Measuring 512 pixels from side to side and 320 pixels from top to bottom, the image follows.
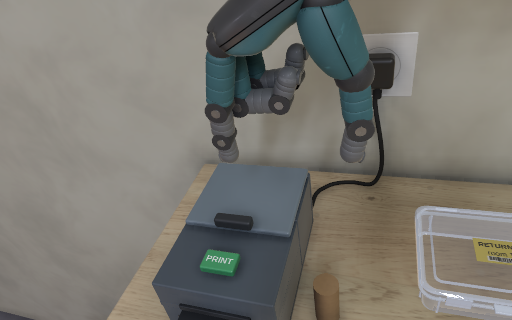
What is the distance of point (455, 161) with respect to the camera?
0.505 m

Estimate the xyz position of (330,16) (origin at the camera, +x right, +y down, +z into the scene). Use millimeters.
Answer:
(36, -68, 176)

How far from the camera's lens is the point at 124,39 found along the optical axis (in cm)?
53.7

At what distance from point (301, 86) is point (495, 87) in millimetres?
230

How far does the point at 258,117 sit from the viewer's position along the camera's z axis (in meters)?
0.554

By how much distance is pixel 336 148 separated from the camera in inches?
21.57

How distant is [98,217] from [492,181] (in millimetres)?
777

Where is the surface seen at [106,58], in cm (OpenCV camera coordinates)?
(-22.9, -15.6, 56.7)

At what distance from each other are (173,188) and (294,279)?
387mm

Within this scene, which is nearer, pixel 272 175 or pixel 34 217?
pixel 272 175

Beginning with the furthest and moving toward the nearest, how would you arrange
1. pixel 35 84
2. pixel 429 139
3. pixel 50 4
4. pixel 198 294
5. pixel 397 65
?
1. pixel 35 84
2. pixel 50 4
3. pixel 429 139
4. pixel 397 65
5. pixel 198 294

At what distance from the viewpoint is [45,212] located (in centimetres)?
90.7

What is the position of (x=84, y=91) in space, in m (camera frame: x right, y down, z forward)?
(-0.289, -0.115, 0.622)

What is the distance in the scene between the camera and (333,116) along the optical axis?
516mm

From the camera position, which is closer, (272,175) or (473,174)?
(272,175)

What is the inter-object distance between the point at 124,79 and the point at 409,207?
46.2 cm

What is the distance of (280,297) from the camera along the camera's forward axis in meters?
0.331

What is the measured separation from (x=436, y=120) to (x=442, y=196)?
0.104 m

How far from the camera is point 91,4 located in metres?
0.517

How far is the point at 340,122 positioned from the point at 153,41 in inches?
11.36

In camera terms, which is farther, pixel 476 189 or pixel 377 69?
pixel 476 189

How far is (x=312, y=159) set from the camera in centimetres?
57.3

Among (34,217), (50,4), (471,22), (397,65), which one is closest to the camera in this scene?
(471,22)
